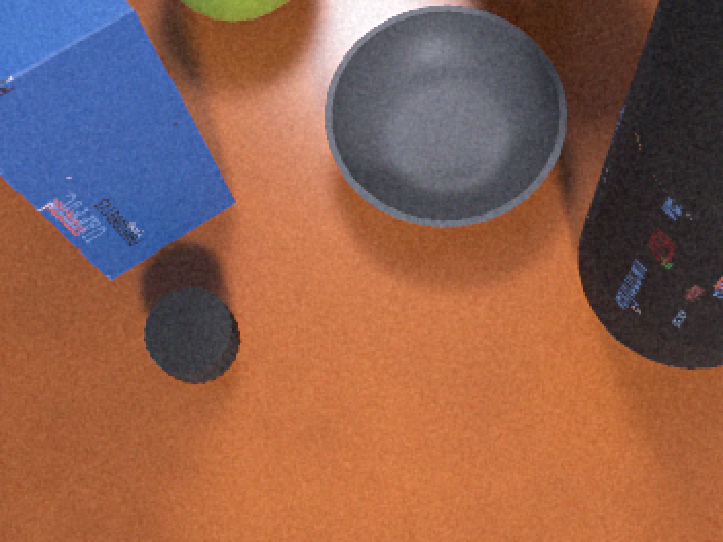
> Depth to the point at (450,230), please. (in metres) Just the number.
0.480
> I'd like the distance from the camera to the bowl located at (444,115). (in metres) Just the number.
0.490
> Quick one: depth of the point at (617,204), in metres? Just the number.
0.367
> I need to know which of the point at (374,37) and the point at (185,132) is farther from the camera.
point at (374,37)
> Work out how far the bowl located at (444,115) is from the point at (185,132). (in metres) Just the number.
0.129
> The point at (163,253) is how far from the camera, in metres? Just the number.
0.487
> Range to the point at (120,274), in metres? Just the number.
0.484
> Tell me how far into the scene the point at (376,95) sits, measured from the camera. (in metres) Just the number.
0.491
